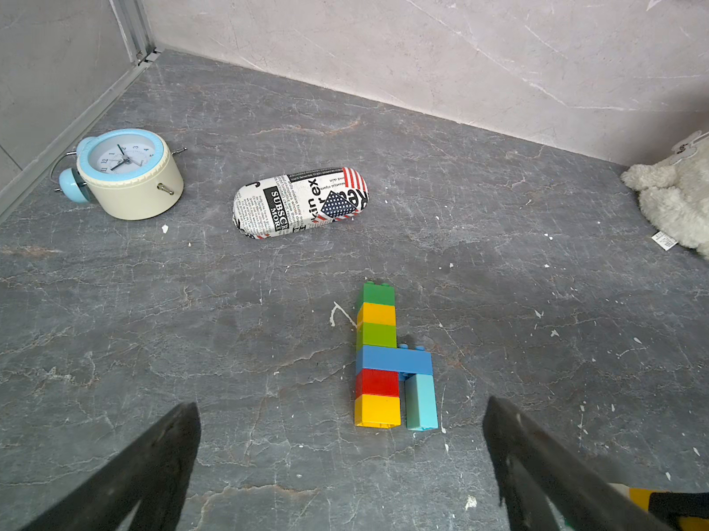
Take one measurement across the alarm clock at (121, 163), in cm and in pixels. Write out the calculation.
Physical span: about 8.9 cm
Opposite edges: (121, 129), (121, 218)
Span in pixels = 218 - 129 = 89 px
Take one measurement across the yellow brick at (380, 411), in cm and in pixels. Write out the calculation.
Physical span: about 3.6 cm
Opposite edges: (355, 410), (400, 412)
Span in pixels = sqrt((400 - 355)^2 + (412 - 410)^2) = 45 px
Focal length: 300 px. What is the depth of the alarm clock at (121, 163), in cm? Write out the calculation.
Distance from the camera = focal length * physical span / span in pixels = 300 * 8.9 / 89 = 30.0 cm
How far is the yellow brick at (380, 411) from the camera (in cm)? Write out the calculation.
Distance from the camera = focal length * physical span / span in pixels = 300 * 3.6 / 45 = 24.0 cm
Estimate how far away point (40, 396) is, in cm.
23.1
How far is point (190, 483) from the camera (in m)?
0.220
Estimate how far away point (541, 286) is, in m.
0.373
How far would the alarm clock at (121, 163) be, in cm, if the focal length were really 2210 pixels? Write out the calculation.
Distance from the camera = focal length * physical span / span in pixels = 2210 * 8.9 / 89 = 221.0 cm
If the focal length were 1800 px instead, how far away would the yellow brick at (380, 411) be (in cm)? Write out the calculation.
Distance from the camera = focal length * physical span / span in pixels = 1800 * 3.6 / 45 = 144.0 cm
